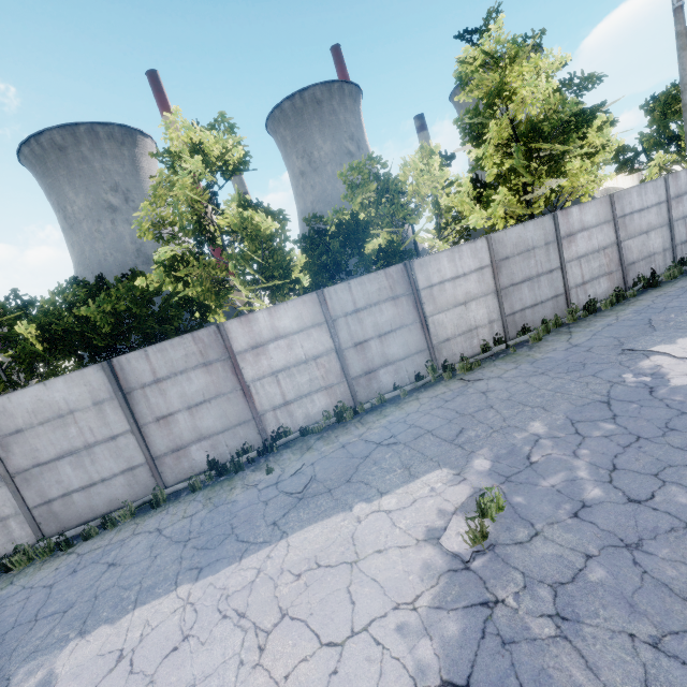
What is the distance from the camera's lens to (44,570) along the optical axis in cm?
732

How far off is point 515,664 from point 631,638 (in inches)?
42.3

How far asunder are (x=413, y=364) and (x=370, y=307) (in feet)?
7.70

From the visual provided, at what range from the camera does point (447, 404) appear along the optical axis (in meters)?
8.88

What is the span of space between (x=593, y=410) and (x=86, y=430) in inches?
452

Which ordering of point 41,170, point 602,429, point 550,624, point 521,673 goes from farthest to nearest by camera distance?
point 41,170 → point 602,429 → point 550,624 → point 521,673

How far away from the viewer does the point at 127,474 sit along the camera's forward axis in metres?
8.95

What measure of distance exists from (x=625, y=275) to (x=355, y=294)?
10.9m

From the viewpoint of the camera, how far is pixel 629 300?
1227 cm

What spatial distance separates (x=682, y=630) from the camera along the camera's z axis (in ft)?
10.1

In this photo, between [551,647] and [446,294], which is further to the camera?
[446,294]

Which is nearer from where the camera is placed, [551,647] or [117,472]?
[551,647]

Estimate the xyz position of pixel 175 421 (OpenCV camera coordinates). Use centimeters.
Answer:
(-452, 209, 924)

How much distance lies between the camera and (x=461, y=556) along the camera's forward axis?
4457 mm

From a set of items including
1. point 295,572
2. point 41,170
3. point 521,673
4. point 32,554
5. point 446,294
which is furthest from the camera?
point 41,170

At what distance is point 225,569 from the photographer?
564 cm

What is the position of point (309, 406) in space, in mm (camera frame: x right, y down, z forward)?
(-1004, 1865, 10203)

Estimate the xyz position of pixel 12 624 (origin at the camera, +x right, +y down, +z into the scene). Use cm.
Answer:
(-578, 490, 600)

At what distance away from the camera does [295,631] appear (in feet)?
13.9

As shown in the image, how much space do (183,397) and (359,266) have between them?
10387 millimetres

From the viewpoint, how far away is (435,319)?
432 inches

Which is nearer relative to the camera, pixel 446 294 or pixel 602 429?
pixel 602 429

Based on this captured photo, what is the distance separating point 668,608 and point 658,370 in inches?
224
